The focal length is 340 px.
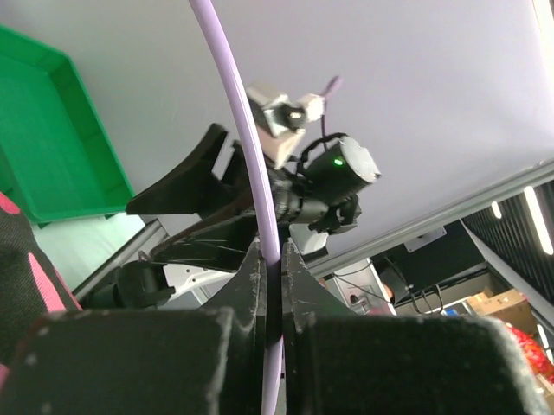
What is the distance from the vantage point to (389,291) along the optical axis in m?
1.01

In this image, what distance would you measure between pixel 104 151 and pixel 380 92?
61.6 cm

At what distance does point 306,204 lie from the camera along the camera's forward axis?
37.2 cm

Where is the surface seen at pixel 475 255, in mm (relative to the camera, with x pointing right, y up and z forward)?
(517, -120, 886)

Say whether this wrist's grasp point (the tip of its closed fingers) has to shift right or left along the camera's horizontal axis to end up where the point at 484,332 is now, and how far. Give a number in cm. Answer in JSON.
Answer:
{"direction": "right", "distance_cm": 2.3}

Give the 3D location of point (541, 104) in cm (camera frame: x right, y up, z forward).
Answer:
(55.1, 22.4, 70.6)

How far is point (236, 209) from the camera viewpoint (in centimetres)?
29.5

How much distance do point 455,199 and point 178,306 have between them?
2.316 ft

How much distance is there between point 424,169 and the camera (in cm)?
77.4

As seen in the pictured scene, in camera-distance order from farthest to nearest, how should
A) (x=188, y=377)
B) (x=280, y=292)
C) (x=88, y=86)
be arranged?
1. (x=88, y=86)
2. (x=280, y=292)
3. (x=188, y=377)

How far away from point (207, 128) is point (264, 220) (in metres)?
0.71

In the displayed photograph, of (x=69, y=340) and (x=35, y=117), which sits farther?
(x=35, y=117)

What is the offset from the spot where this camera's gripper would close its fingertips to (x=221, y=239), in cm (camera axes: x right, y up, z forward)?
(-5.0, -0.8, 15.2)

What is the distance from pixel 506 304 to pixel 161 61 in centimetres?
520.4

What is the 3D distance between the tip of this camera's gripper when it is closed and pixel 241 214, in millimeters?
151

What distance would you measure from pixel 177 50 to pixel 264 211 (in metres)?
0.73

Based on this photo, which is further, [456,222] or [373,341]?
[456,222]

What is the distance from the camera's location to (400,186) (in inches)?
31.24

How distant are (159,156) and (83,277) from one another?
0.34 meters

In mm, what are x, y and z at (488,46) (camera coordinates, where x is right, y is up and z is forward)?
(421, 331, 675)

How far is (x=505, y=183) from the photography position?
2.510ft

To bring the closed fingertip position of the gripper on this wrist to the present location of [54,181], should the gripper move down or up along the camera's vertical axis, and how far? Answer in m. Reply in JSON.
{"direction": "up", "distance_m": 0.072}

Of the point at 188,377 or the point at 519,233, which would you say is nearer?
the point at 188,377

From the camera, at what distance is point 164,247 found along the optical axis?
0.28m

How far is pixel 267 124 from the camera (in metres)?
0.30

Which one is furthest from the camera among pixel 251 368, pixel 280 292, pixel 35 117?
pixel 35 117

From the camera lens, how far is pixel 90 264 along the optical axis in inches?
24.27
